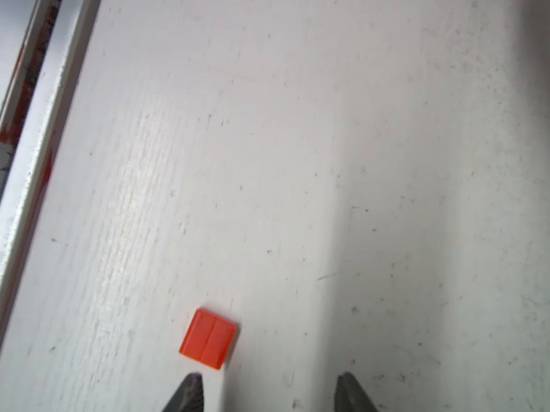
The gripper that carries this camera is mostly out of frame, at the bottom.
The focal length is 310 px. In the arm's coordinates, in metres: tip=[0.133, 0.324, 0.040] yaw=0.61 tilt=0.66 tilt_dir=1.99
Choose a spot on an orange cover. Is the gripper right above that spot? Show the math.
Orange cover: at (209, 339)
Going straight down, the gripper lands at: (260, 363)
Error right in the image ≈ -0.021 m
Error up in the image ≈ 0.011 m
Image right, in the arm's axes = (cos(yaw), sin(yaw)) = (cos(0.61), sin(0.61)) = (0.820, 0.573)
Image up, in the arm's axes = (-sin(yaw), cos(yaw)) = (-0.573, 0.820)
Move = error right × image right + error up × image up = -0.021 × (0.820, 0.573) + 0.011 × (-0.573, 0.820) = (-0.024, -0.003) m
Target = tip + move = (0.133, 0.324) + (-0.024, -0.003) = (0.109, 0.321) m
Length of the move = √((-0.024)² + (-0.003)²) = 0.024 m
Lined up (within 0.02 m)? 0.024 ≥ 0.02, so no
